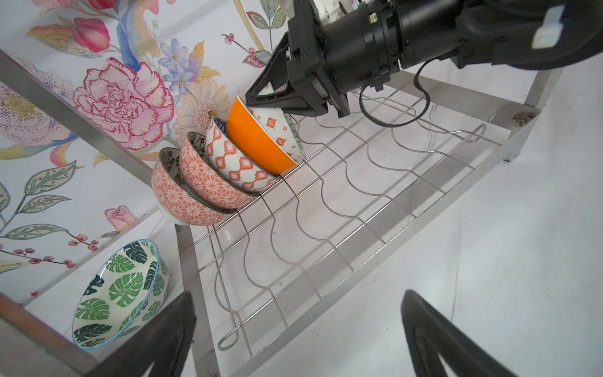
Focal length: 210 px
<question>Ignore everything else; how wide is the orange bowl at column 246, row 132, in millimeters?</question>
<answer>Roughly 36 millimeters.</answer>
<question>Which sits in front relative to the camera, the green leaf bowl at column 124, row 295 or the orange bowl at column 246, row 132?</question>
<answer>The orange bowl is closest.</answer>
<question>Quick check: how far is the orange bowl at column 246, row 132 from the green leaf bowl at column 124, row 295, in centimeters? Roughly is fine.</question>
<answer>My estimate is 30 centimeters.</answer>
